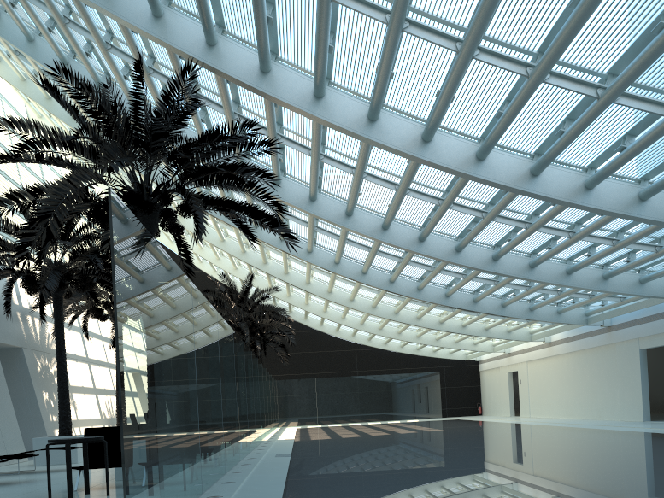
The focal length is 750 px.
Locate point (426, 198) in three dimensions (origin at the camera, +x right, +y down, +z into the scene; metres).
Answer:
(1.97, -1.02, 16.00)

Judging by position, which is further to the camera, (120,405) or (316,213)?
(316,213)

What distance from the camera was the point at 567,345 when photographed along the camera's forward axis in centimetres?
2881

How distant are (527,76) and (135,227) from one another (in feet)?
19.4

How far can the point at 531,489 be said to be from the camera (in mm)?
7824

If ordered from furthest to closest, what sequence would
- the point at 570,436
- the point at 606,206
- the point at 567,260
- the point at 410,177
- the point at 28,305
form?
the point at 28,305
the point at 567,260
the point at 570,436
the point at 410,177
the point at 606,206

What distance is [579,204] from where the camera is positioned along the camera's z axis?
12.8 meters

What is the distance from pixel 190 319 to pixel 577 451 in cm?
761

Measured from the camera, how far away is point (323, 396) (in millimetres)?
41003

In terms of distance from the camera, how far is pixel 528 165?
1291 cm

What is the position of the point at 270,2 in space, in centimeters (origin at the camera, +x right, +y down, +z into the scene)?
(-87, -346, 1168)

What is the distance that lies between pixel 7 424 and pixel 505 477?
14244mm

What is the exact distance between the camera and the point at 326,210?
62.0 feet

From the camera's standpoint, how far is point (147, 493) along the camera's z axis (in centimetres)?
580

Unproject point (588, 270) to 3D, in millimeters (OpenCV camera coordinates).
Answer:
(6478, 524, 18865)

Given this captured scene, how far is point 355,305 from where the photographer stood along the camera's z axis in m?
30.7

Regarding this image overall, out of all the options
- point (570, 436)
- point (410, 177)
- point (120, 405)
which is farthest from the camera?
point (570, 436)

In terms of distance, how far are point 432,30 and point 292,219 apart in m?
12.4

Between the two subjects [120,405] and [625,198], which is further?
[625,198]

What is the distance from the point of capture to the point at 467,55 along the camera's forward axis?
9962 millimetres

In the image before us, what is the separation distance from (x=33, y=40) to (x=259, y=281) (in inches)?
745

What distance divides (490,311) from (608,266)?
6.20 metres
